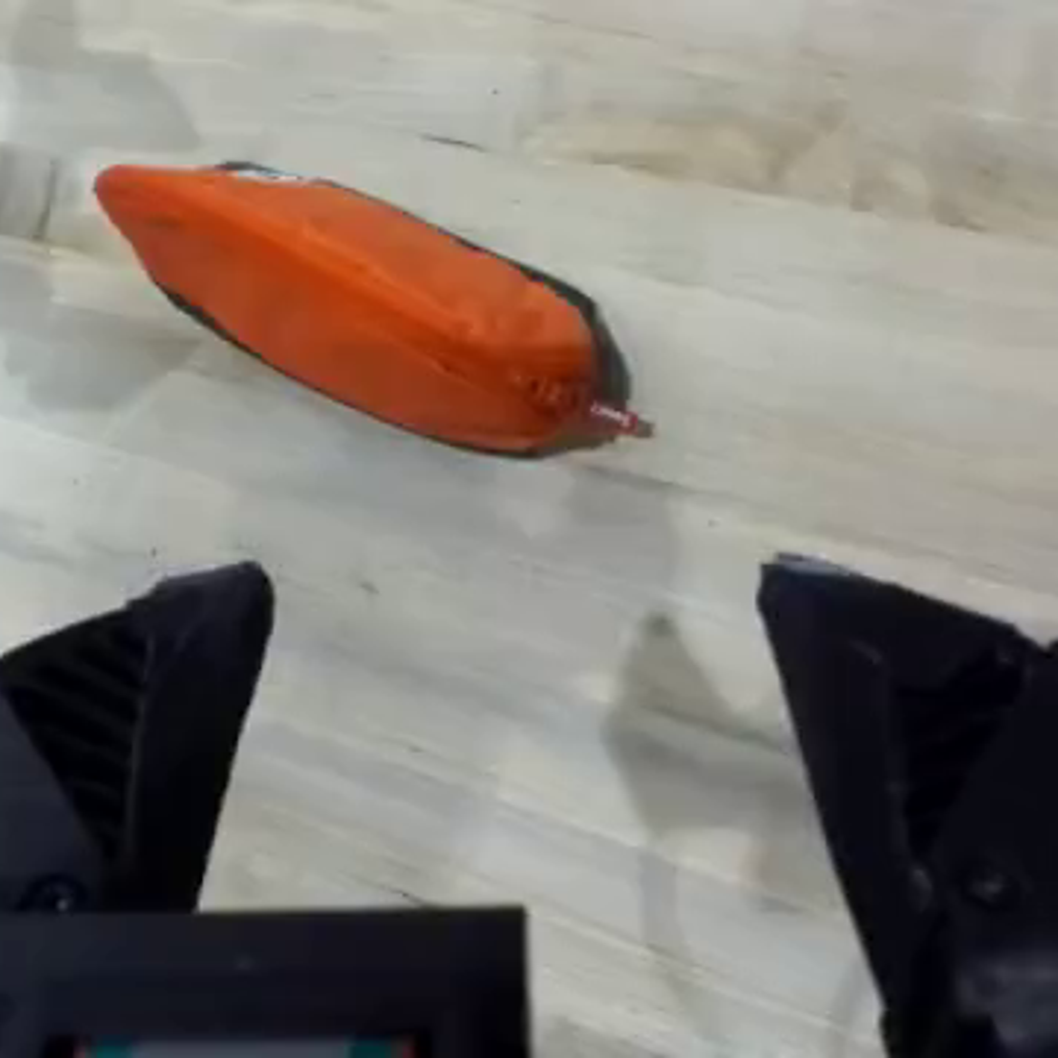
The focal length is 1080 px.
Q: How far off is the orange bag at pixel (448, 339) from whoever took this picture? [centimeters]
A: Maybe 40.0 cm.
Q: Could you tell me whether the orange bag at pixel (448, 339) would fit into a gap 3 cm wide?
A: no
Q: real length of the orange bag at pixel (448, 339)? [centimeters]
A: About 25.4 cm, I think.
